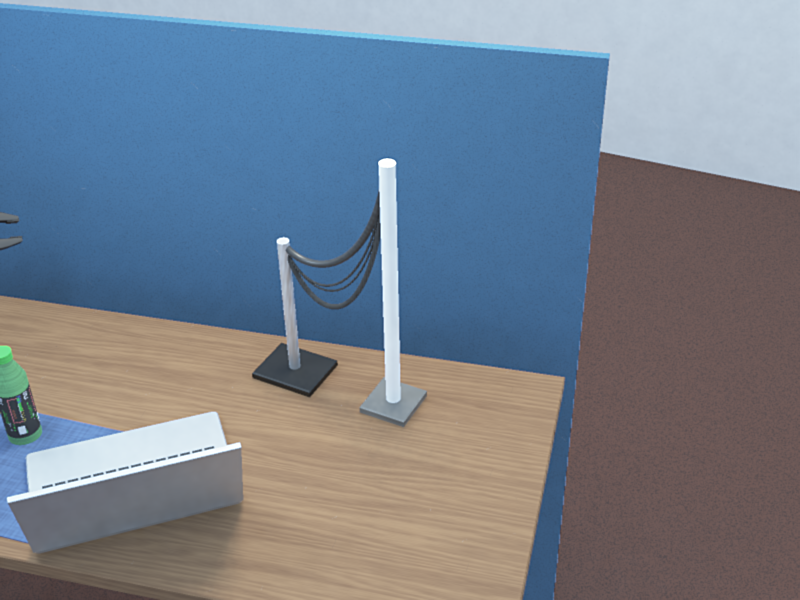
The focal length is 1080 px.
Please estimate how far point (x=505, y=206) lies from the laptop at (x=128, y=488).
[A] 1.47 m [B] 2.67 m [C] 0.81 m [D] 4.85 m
[C] 0.81 m

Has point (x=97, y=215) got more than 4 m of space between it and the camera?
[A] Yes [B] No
[B] No

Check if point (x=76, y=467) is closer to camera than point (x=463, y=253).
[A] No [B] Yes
[B] Yes

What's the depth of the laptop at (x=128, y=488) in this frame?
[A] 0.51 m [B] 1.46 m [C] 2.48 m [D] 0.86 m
[B] 1.46 m

